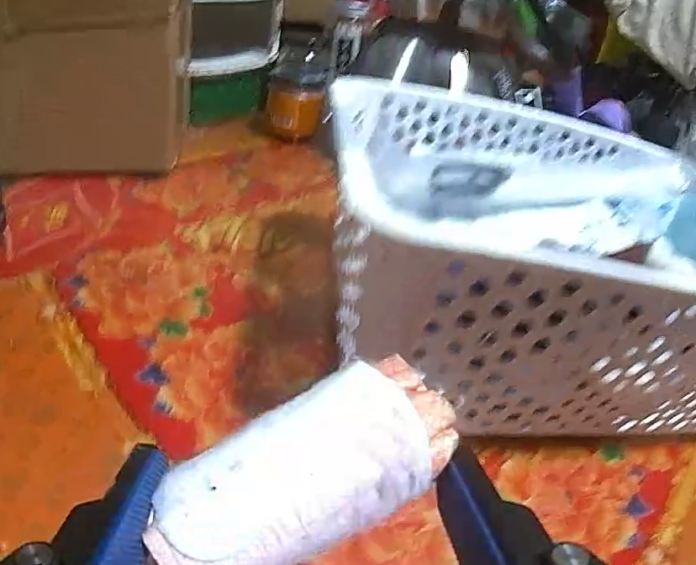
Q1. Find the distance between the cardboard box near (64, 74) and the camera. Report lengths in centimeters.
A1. 36.4 cm

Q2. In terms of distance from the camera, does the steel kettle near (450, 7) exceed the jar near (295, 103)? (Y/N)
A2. N

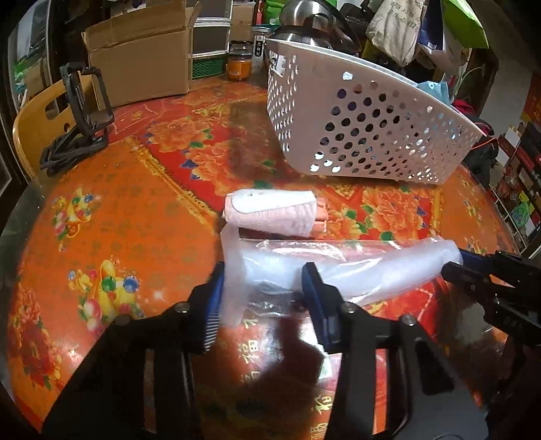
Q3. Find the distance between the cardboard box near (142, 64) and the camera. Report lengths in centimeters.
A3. 26.0 cm

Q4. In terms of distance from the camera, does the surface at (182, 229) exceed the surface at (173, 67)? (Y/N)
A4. N

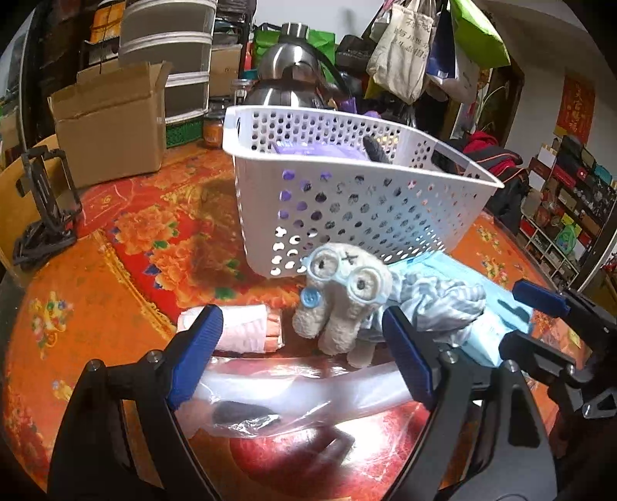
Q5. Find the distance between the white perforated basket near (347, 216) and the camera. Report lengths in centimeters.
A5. 17.0 cm

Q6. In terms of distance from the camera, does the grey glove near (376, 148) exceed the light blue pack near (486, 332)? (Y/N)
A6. Y

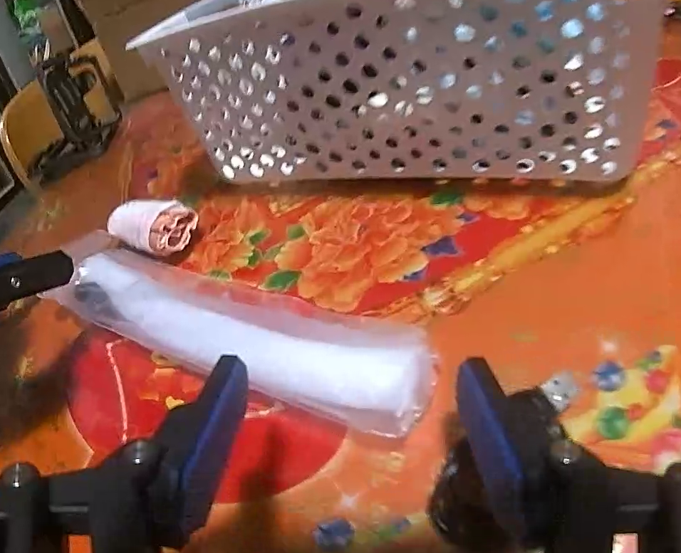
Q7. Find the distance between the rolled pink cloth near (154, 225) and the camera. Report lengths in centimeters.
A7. 24.5 cm

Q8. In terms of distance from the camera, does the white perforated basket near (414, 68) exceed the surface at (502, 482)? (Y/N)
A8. Y

